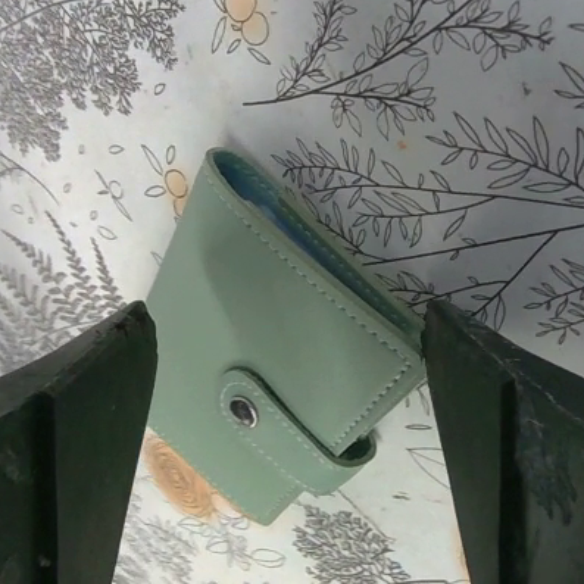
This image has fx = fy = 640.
**The card holder — how wide is it in reality, in centimetres? Number only.**
7.9

